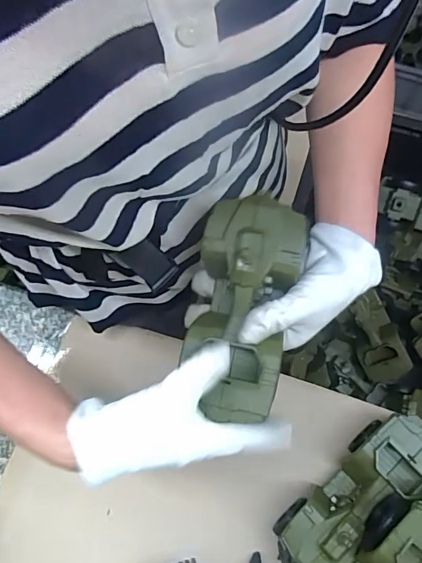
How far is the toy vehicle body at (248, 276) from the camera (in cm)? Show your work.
Edges: (266, 194), (215, 422)
Physical span ≈ 18.9 cm
Span in pixels = √((266 − 215)² + (422 − 194)²) = 234 px
Focal length ≈ 440 px
Distance = focal length × physical span ÷ span in pixels = 440 × 18.9 ÷ 234 = 35.5 cm
